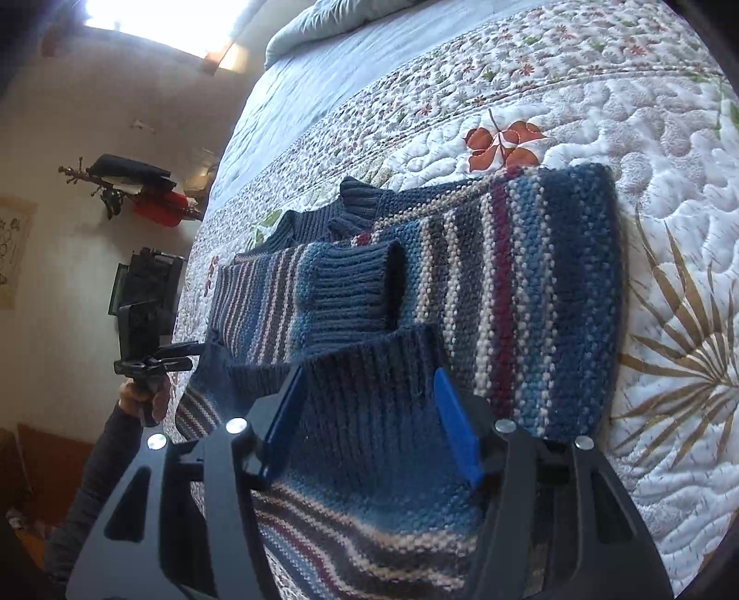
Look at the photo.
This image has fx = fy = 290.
The spot at [602, 333] is how far from the camera, in meters? Round it.
0.08 m
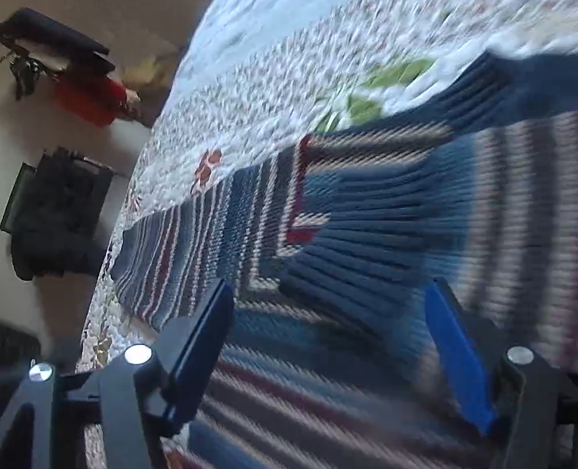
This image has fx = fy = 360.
The spot at [339, 37] is how far from the camera, in meters? Round it.
0.35 m
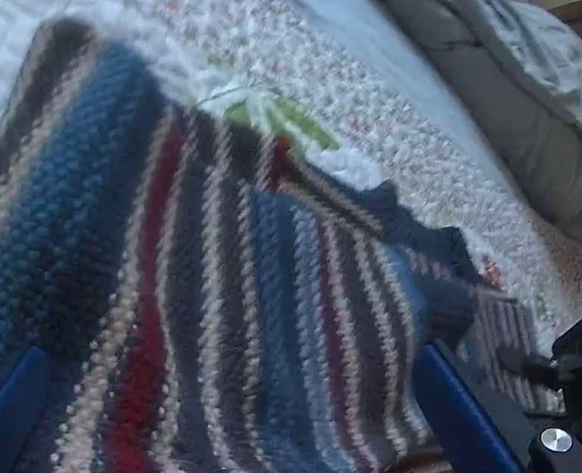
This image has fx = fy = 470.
The spot at [41, 155] is how far from the camera, in meters? Round it.
0.13 m
